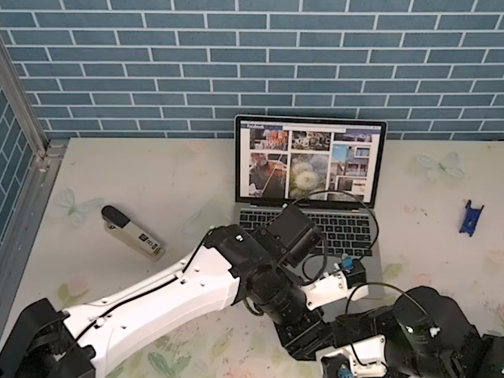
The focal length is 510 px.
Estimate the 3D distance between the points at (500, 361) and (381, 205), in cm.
58.0
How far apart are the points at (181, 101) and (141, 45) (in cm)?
16.9
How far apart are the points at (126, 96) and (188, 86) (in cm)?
14.8
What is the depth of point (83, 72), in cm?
111.4
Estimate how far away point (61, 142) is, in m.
1.25
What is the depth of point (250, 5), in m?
0.99
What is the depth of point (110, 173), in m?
1.18
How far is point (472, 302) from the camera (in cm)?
100.1
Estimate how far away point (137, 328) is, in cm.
47.9
